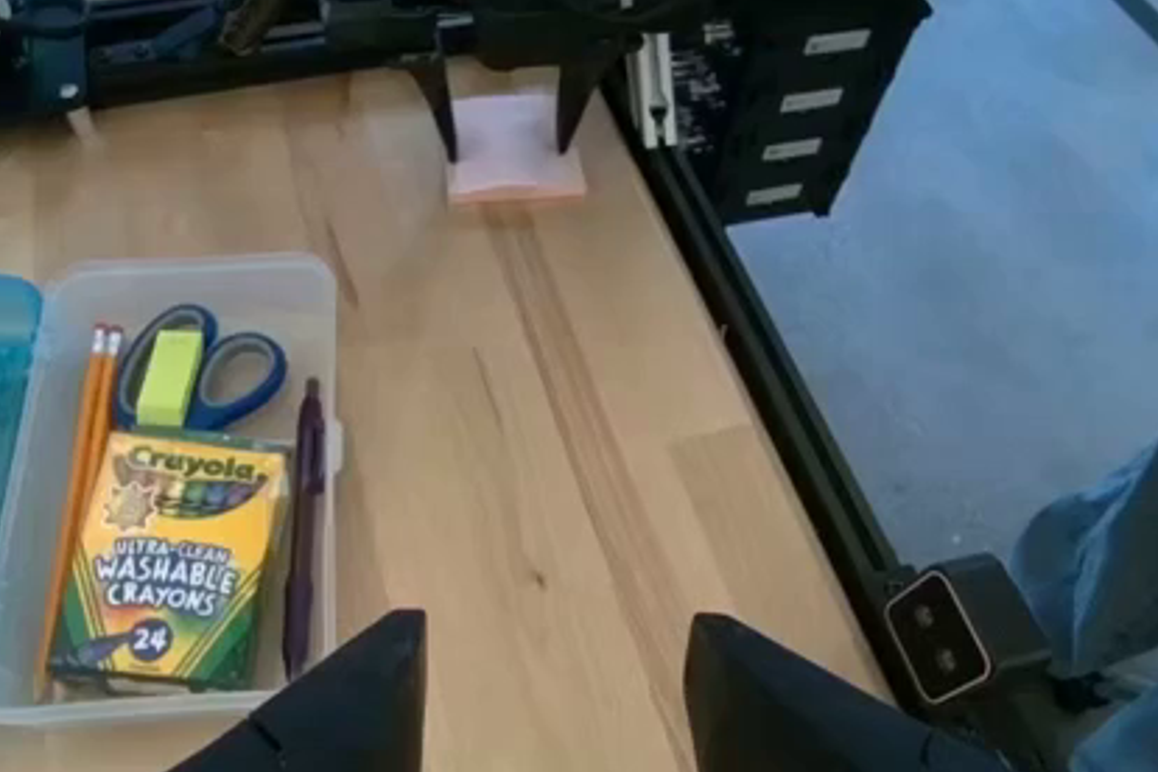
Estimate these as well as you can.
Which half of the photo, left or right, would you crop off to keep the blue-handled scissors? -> right
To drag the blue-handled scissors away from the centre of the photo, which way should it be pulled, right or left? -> left
